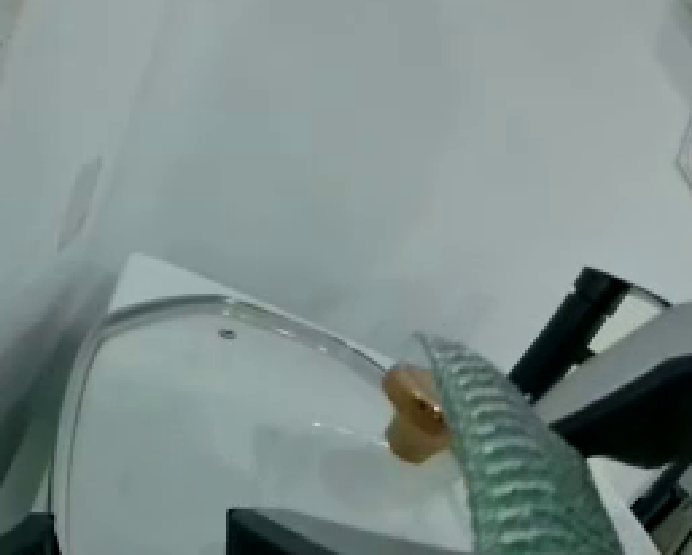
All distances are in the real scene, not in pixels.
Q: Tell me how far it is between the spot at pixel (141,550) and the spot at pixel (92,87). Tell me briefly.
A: It comes to 20 centimetres.
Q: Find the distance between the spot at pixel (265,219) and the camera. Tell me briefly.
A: It's about 35 centimetres away.
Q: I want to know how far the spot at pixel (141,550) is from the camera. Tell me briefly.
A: I'd say 10 centimetres.
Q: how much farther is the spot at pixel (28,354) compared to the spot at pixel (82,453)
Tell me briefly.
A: Roughly 7 centimetres.
